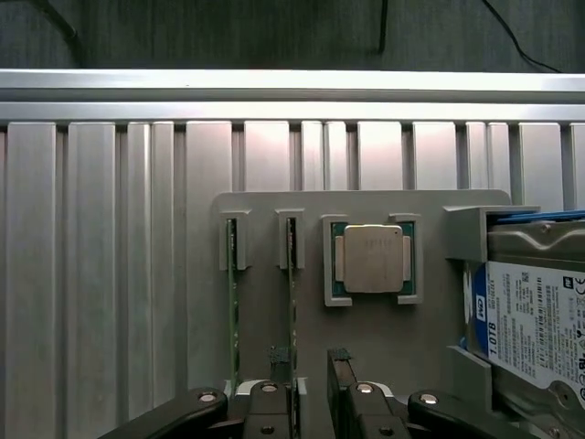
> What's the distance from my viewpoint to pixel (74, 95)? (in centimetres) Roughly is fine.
Around 24cm.
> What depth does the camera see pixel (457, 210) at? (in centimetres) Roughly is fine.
Around 23cm.
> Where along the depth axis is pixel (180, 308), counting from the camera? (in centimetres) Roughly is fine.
Around 24cm.
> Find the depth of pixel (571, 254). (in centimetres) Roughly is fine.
Around 15cm.
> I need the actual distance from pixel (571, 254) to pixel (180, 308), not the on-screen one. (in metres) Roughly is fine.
Around 0.22m.
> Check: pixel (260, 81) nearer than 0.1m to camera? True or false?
False.
